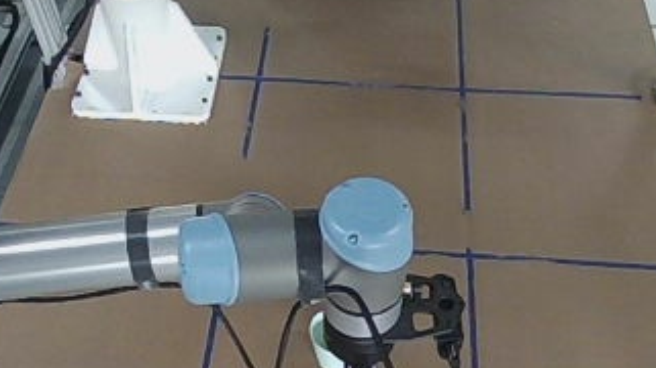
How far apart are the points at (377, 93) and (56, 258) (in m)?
0.882
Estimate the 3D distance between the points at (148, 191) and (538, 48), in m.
0.840
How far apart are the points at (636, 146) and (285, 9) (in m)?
0.770
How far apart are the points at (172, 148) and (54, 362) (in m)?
0.455
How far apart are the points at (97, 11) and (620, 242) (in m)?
1.003
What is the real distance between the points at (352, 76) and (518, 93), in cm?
32.3
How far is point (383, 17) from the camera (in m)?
1.594
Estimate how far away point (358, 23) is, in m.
1.579
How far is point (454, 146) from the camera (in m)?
1.380
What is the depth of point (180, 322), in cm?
116.3
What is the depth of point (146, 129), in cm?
140.0
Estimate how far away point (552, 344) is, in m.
1.146
